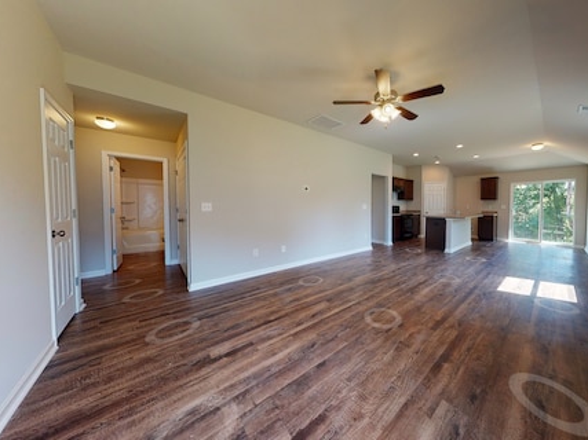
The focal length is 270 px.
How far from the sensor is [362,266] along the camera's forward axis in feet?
16.0

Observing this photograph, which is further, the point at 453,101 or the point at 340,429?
the point at 453,101

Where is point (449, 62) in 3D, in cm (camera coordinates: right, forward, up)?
(159, 244, 159)

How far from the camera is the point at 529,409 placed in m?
1.30

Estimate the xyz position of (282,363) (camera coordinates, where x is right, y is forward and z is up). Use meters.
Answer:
(-0.04, 2.05, -1.07)

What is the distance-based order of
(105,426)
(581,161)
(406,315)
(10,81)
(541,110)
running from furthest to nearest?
(581,161)
(541,110)
(406,315)
(10,81)
(105,426)

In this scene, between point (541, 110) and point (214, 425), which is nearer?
point (214, 425)

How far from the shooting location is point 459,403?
142cm

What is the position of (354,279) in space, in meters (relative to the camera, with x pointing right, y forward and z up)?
(1.00, 4.03, -0.93)

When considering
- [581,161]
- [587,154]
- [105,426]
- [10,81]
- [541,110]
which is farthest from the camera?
[581,161]

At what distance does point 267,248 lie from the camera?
4.66 metres

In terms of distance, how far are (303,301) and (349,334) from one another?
0.98 m

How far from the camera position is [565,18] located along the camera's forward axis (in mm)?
1531

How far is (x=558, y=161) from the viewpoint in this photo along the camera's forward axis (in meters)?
6.03

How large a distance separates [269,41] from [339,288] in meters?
2.94

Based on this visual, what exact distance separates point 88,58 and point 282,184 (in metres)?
2.69

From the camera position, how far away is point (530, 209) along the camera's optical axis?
702cm

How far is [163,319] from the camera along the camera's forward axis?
3.01 meters

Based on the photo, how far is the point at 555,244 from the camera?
650 centimetres

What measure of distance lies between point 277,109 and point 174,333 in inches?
126

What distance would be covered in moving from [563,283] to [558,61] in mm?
3163

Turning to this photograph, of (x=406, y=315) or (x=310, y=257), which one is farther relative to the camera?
(x=310, y=257)

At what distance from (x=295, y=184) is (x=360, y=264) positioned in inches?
76.2
